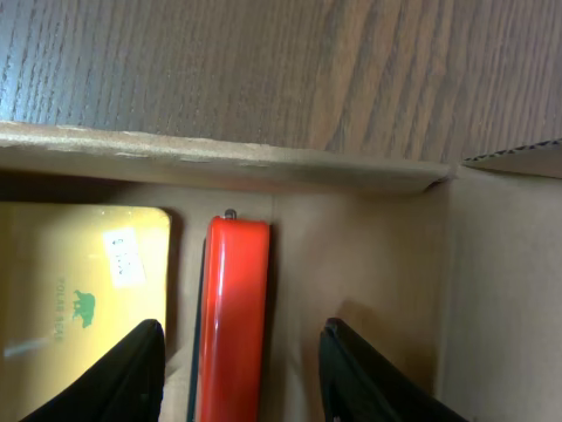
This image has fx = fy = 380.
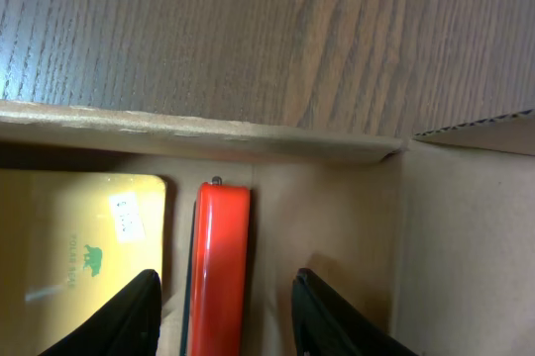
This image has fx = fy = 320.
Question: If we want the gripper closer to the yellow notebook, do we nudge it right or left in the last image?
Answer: left

